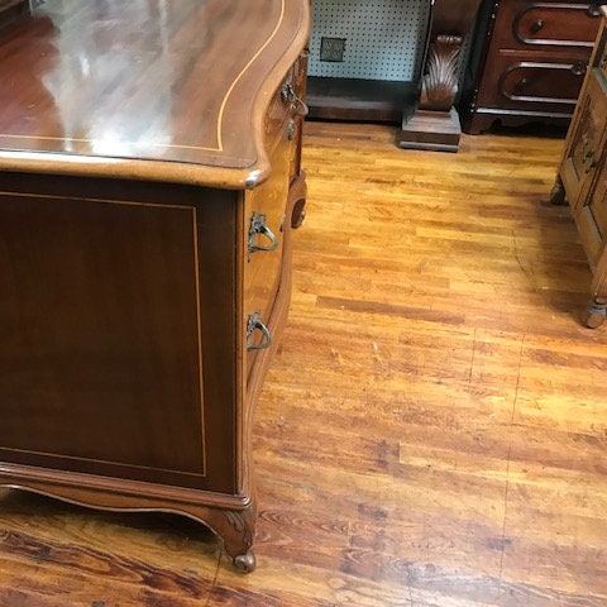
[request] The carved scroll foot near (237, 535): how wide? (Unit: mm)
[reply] 67 mm
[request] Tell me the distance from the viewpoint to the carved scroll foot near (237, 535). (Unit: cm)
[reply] 219.0 cm
